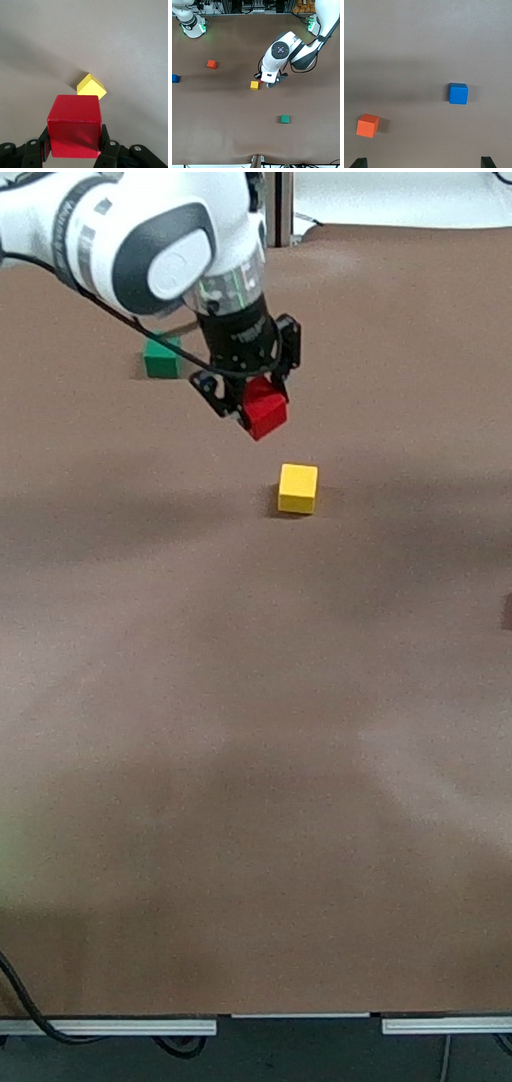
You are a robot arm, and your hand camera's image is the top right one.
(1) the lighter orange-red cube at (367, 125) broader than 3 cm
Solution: yes
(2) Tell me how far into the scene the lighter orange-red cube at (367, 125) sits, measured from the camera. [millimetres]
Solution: The depth is 567 mm.
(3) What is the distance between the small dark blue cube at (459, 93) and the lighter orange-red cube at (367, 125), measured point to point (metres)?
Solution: Best guess: 0.284 m.
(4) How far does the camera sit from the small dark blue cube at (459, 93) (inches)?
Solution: 21.1 in.
